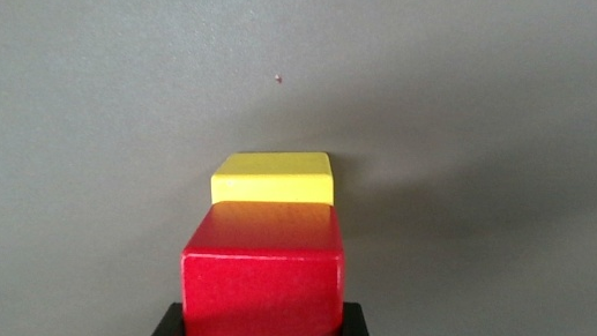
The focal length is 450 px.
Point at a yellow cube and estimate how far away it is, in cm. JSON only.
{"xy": [271, 178], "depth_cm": 18.7}
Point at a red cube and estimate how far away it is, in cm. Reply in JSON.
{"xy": [262, 308], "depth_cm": 14.0}
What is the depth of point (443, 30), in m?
0.214
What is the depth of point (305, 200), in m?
0.187
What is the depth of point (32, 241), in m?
0.243
